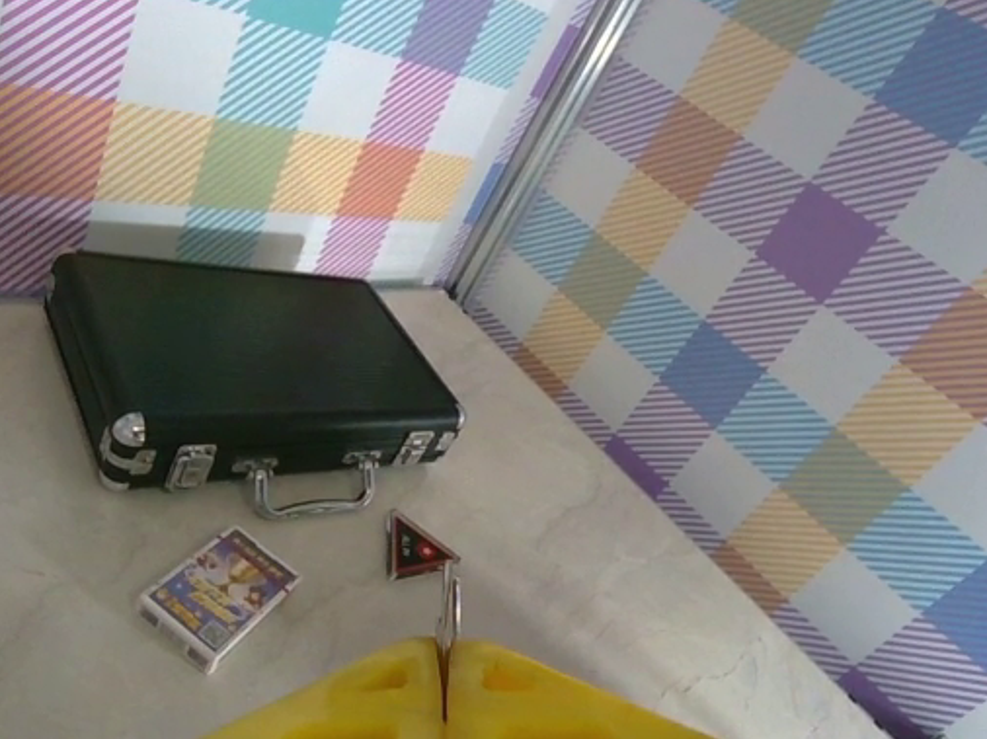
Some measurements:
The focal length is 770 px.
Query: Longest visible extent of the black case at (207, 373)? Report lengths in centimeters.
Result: My estimate is 31.1 centimeters.
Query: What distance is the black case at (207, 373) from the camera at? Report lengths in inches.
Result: Maybe 21.5 inches.
